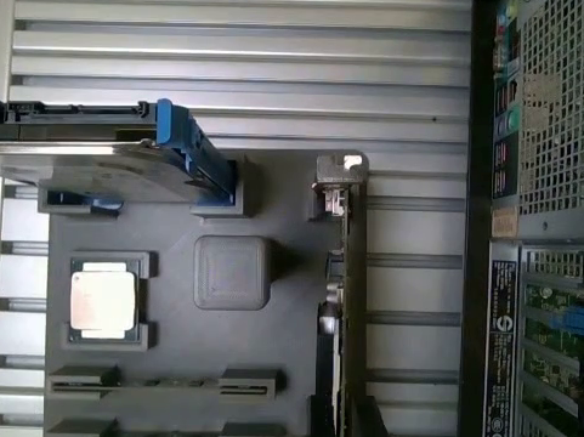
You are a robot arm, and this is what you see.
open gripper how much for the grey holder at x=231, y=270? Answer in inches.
About 1.2 in
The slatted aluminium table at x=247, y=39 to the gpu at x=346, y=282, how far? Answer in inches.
About 7.5 in
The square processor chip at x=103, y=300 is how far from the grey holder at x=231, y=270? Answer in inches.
About 6.3 in
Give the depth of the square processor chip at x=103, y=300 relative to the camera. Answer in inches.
About 11.9 in
